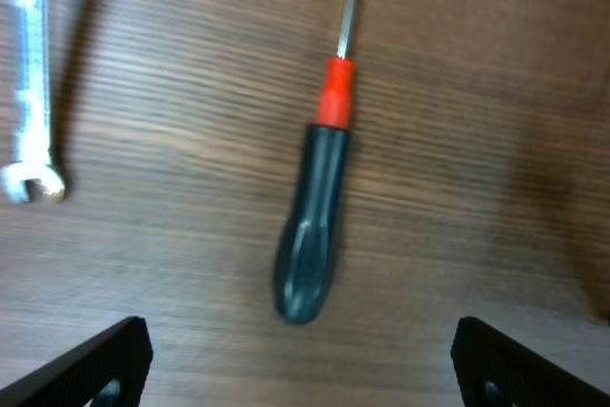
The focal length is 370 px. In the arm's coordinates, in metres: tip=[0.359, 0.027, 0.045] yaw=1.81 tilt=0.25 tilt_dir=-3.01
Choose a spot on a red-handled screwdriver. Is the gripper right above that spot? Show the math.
Red-handled screwdriver: at (310, 236)
Going straight down, the gripper lands at: (298, 270)
Offset right in the picture ≈ 0.004 m
Offset up in the picture ≈ 0.013 m
Picture right, in the arm's axes = (cos(yaw), sin(yaw)) = (cos(1.81), sin(1.81)) = (-0.237, 0.972)
Picture up, in the arm's axes = (-sin(yaw), cos(yaw)) = (-0.972, -0.237)
Move = offset right · picture right + offset up · picture up = 0.004 · (-0.237, 0.972) + 0.013 · (-0.972, -0.237) = (-0.014, 0.001) m
Target = tip + move = (0.359, 0.027) + (-0.014, 0.001) = (0.345, 0.028) m
Distance to move = √((-0.014)² + 0.001²) = 0.014 m
Lined up (within 0.02 m)? 0.014 < 0.02, so yes
